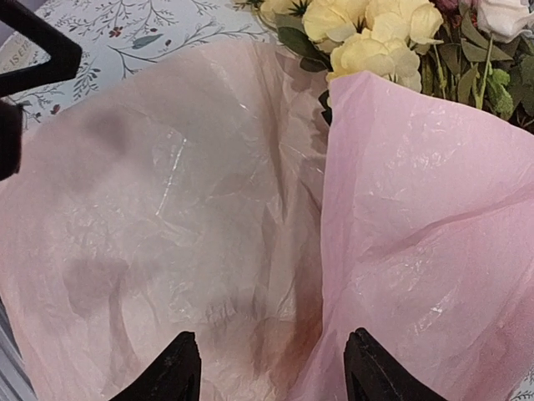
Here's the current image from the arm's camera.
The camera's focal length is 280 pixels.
Prompt: If the yellow bloom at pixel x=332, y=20 were moved to the opposite side of the gripper, would it then be to the left of the gripper from the camera's view?
[A] no
[B] yes
Response: B

Prompt: Bucketing x into two bins where bin 0 is the left half, which does the part of the paper at pixel x=160, y=209 fall in, column 1 or column 0?
[A] column 0
[B] column 1
Response: A

